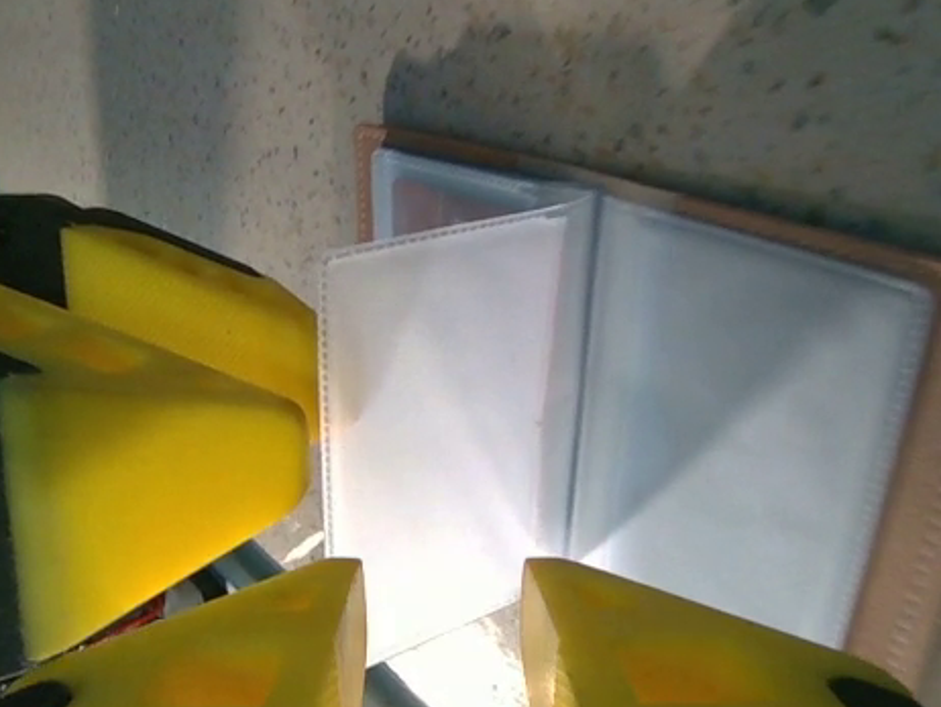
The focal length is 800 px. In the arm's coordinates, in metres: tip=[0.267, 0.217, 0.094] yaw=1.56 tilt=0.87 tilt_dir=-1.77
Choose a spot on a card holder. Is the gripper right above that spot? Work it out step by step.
Card holder: at (449, 477)
Going straight down, the gripper lands at: (764, 408)
Gap right in the picture ≈ -0.045 m
Gap up in the picture ≈ -0.019 m
Picture right, in the arm's axes = (cos(yaw), sin(yaw)) = (cos(1.56), sin(1.56)) = (0.011, 1.000)
Picture up, in the arm's axes = (-sin(yaw), cos(yaw)) = (-1.000, 0.011)
Move = gap right × picture right + gap up × picture up = -0.045 × (0.011, 1.000) + (-0.019) × (-1.000, 0.011) = (0.019, -0.045) m
New position = tip + move = (0.267, 0.217) + (0.019, -0.045) = (0.286, 0.172) m
Distance to move = √(0.019² + (-0.045)²) = 0.049 m
Lined up (within 0.02 m)? 0.049 ≥ 0.02, so no
